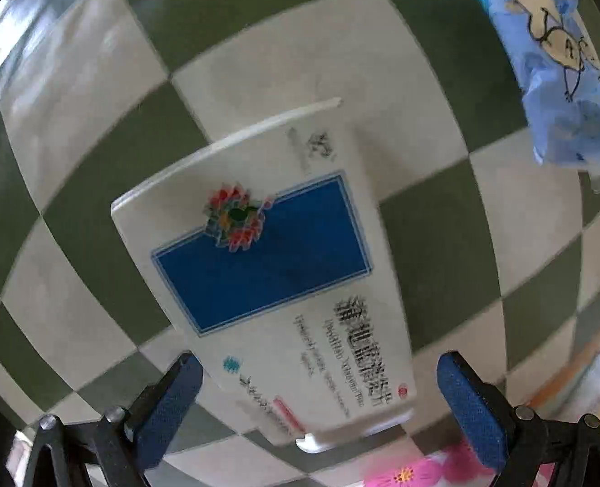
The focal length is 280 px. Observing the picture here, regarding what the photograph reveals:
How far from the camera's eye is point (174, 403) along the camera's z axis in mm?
87

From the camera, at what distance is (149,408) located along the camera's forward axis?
73 mm

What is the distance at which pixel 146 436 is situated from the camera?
0.063 metres

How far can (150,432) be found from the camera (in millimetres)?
66

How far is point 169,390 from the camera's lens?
0.282ft

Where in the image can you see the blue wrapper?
(558,73)

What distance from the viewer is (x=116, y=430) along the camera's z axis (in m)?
0.058

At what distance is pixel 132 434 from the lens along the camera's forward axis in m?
0.060

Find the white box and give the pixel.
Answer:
(272,282)
